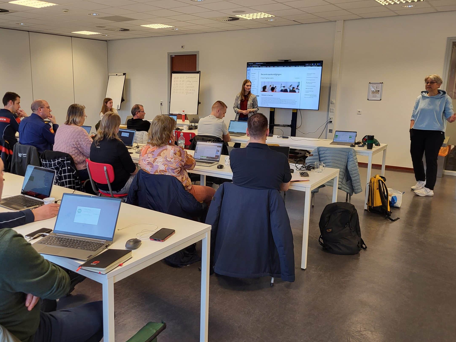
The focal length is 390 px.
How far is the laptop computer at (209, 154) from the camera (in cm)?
418.4
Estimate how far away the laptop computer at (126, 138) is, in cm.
546.9
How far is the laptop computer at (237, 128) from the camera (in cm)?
662.1
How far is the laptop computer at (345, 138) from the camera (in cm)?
549.6
